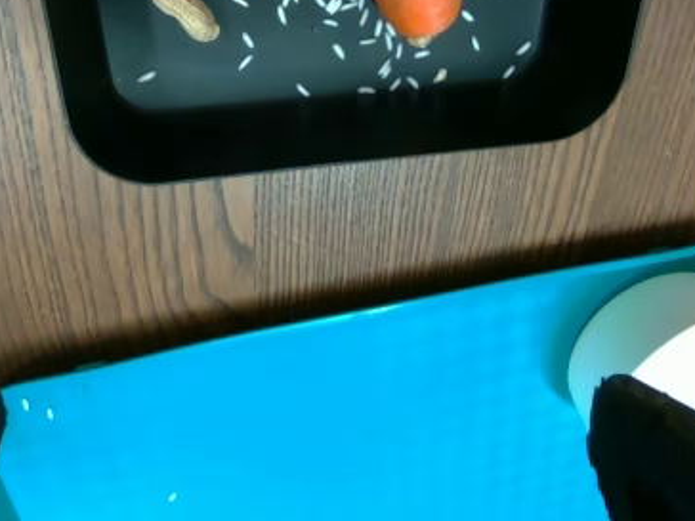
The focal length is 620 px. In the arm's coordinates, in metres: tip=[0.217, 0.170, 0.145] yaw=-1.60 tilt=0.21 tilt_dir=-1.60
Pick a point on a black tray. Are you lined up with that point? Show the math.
Black tray: pixel (216, 121)
Where the gripper would land: (210, 93)
Error right in the image ≈ 0.001 m
Error up in the image ≈ -0.009 m
Image right, in the arm's axes = (cos(yaw), sin(yaw)) = (cos(-1.60), sin(-1.60)) = (-0.029, -1.000)
Image up, in the arm's axes = (-sin(yaw), cos(yaw)) = (1.000, -0.029)
Move = error right · image right + error up · image up = 0.001 · (-0.029, -1.000) + (-0.009) · (1.000, -0.029) = (-0.009, -0.001) m
Goal = tip + move = (0.217, 0.170) + (-0.009, -0.001) = (0.208, 0.169) m
Length of the move = √((-0.009)² + (-0.001)²) = 0.009 m
Lined up (within 0.02 m)? 0.009 < 0.02, so yes
